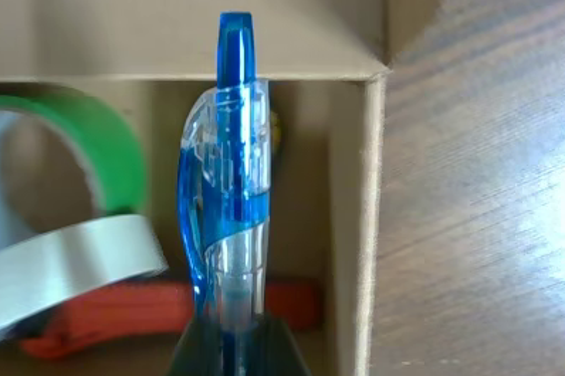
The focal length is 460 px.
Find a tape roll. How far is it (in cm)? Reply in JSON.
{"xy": [23, 270], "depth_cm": 16.2}
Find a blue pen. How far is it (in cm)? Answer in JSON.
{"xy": [225, 148], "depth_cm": 7.8}
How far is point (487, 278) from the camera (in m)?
0.233
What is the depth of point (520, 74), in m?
0.210
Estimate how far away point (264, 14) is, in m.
0.119
